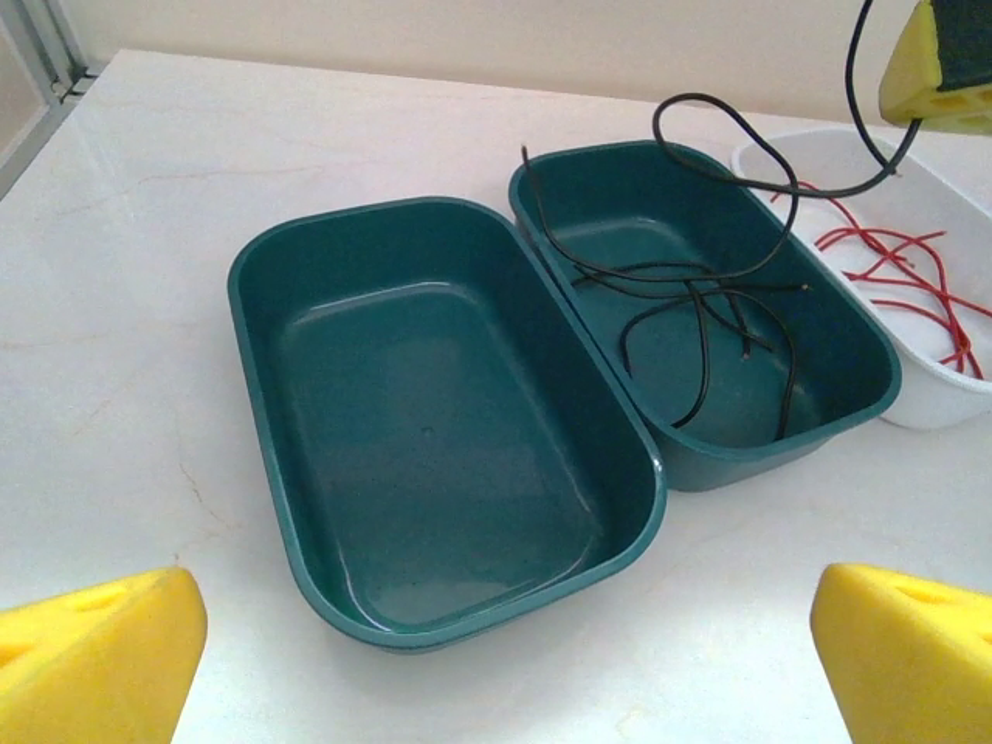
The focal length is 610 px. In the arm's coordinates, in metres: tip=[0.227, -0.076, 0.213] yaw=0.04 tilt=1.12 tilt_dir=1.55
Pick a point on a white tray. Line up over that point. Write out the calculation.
White tray: at (930, 400)
Where the gripper would land: below the image
Error right in the image: about 0.267 m
Error up in the image: about 0.170 m
Image right, in the arm's axes = (cos(yaw), sin(yaw)) = (cos(0.04), sin(0.04)) = (0.999, 0.040)
Image up, in the arm's axes = (-sin(yaw), cos(yaw)) = (-0.040, 0.999)
Move = error right * image right + error up * image up = 0.267 * (0.999, 0.040) + 0.170 * (-0.040, 0.999) = (0.260, 0.181) m
New position = tip + move = (0.227, -0.076) + (0.260, 0.181) = (0.487, 0.105) m
Length of the move = sqrt(0.260^2 + 0.181^2) = 0.317 m
Lined up to begin with (within 0.02 m)? 0.317 >= 0.02, so no
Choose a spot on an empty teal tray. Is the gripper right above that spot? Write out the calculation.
Empty teal tray: at (433, 419)
Where the gripper would land: below the image
Error right in the image: about -0.015 m
Error up in the image: about 0.164 m
Image right, in the arm's axes = (cos(yaw), sin(yaw)) = (cos(0.04), sin(0.04)) = (0.999, 0.040)
Image up, in the arm's axes = (-sin(yaw), cos(yaw)) = (-0.040, 0.999)
Move = error right * image right + error up * image up = -0.015 * (0.999, 0.040) + 0.164 * (-0.040, 0.999) = (-0.022, 0.163) m
New position = tip + move = (0.227, -0.076) + (-0.022, 0.163) = (0.205, 0.087) m
Length of the move = sqrt((-0.022)^2 + 0.163^2) = 0.164 m
Lined up (within 0.02 m)? 0.164 >= 0.02, so no
